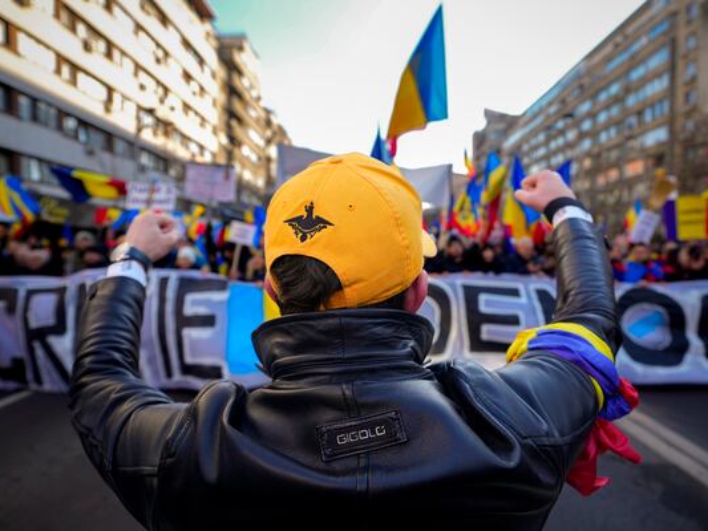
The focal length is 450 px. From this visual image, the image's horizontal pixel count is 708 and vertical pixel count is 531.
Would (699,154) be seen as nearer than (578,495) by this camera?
No

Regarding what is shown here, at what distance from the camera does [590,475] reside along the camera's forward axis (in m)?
1.14

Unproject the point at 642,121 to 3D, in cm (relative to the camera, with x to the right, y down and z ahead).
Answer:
(3644, -1822, 5667)

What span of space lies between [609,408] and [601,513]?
2.17m

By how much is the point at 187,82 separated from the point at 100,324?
43058 millimetres

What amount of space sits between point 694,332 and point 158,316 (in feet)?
21.1

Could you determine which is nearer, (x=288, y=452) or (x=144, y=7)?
(x=288, y=452)

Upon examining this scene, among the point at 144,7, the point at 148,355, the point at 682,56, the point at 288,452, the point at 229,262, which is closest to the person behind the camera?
the point at 288,452

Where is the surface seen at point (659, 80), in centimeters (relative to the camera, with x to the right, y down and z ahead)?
(3578, -2170, 5251)

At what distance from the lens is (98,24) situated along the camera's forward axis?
24.0 meters

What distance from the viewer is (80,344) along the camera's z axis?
1049 millimetres

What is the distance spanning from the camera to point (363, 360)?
0.80 meters

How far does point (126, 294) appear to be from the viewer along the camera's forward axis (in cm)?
115

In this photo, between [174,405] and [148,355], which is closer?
[174,405]

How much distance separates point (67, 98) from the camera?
23.3 meters

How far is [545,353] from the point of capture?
1004mm

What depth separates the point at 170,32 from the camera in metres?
33.2

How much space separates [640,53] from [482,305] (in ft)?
219

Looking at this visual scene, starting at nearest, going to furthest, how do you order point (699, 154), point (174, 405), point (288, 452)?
point (288, 452) < point (174, 405) < point (699, 154)

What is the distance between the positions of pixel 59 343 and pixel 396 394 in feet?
18.3

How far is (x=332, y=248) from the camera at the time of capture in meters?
0.86

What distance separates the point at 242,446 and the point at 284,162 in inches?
274

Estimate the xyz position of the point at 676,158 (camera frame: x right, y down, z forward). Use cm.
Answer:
(3244, -1074, 4506)
